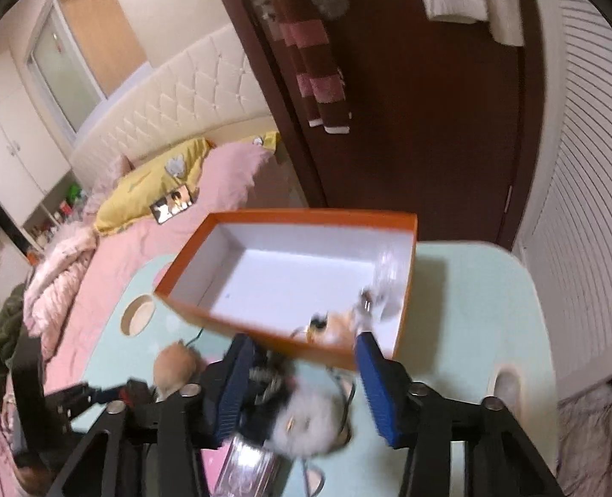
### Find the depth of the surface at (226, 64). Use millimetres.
640 millimetres

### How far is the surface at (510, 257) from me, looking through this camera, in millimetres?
237 millimetres

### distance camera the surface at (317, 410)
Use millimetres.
161 millimetres

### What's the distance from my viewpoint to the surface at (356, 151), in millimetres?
775 millimetres

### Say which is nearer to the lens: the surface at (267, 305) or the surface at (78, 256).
The surface at (267, 305)

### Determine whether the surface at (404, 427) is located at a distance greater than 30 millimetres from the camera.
Yes

